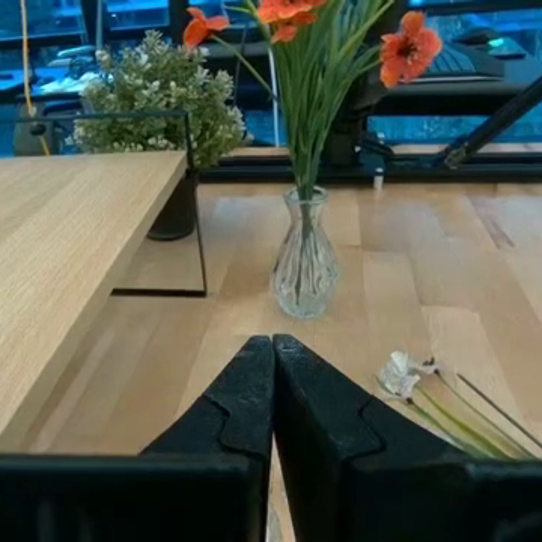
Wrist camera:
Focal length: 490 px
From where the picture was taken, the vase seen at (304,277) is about 0.426 metres away.
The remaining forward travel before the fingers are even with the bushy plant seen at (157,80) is 0.427 metres.
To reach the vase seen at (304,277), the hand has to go right.
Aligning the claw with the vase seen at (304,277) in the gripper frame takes 0.068 metres right and 0.091 metres down.
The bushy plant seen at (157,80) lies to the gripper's left.
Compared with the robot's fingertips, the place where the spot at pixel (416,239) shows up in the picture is higher.
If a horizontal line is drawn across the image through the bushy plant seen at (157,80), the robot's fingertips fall below it.
